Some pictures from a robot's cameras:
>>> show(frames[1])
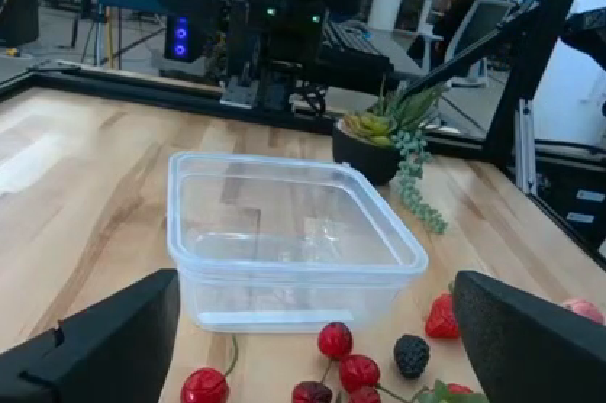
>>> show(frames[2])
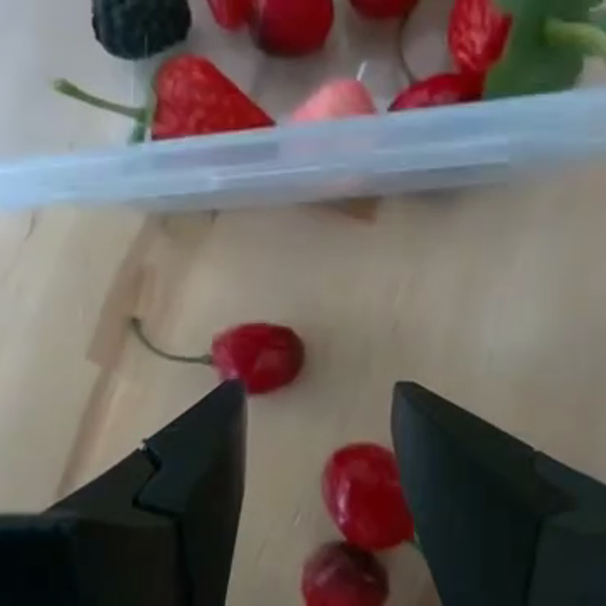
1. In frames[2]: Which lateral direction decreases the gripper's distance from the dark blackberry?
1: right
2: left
2
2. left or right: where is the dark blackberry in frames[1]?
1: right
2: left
1
